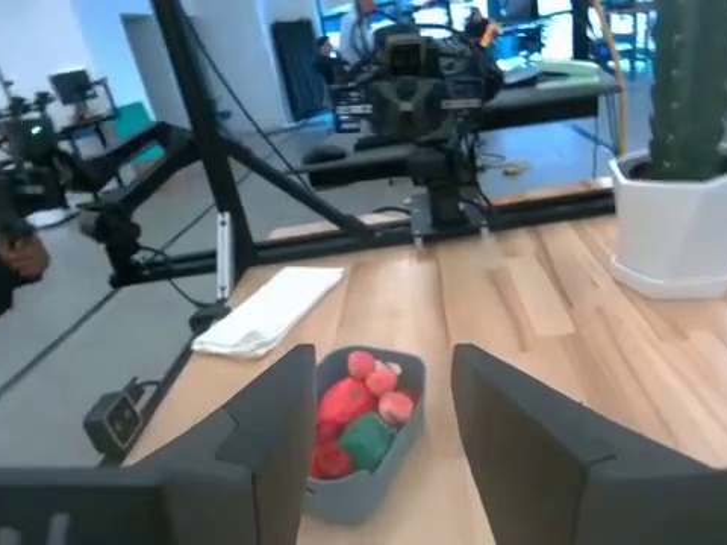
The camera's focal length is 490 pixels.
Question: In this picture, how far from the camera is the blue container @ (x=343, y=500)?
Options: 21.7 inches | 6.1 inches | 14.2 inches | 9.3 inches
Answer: 14.2 inches

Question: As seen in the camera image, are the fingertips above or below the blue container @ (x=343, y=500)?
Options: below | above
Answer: above

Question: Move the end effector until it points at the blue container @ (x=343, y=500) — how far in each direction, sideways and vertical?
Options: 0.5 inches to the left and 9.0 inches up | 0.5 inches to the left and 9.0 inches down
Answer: 0.5 inches to the left and 9.0 inches down

